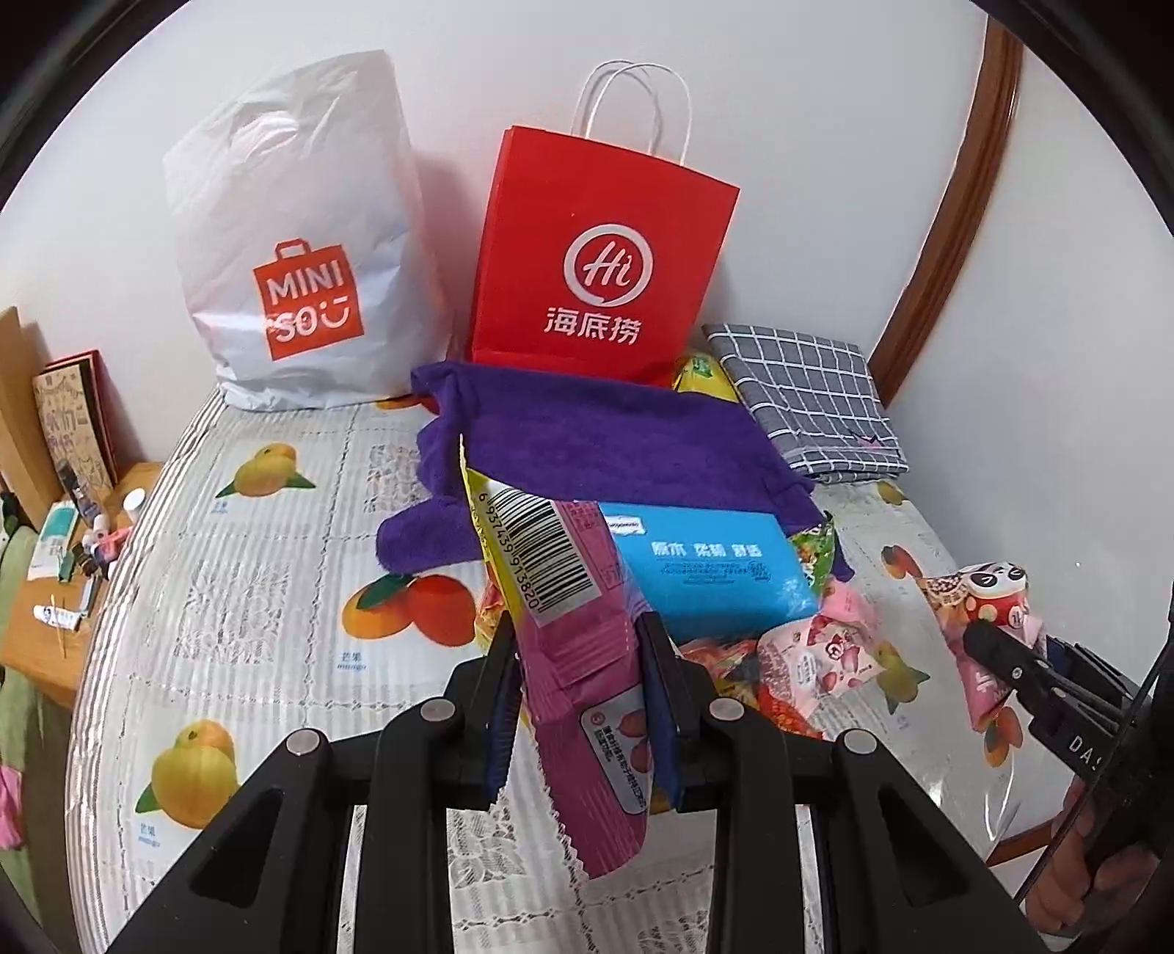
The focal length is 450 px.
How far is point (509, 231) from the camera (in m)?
0.334
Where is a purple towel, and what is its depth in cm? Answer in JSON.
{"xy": [548, 435], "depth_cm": 41.5}
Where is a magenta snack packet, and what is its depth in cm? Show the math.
Pixel: (572, 601)
Endpoints: (523, 674), (636, 642)
Apparent span = √((636 - 523)² + (674 - 642)²) = 117 px
Actual span ≈ 2.6 cm
Distance = focal length · actual span / apparent span = 450 · 2.6 / 117 = 10.0 cm
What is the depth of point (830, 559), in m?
0.314
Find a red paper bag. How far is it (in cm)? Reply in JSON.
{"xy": [601, 243], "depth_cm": 35.7}
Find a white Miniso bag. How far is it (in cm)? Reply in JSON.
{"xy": [312, 293], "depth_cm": 29.5}
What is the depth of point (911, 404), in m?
0.629
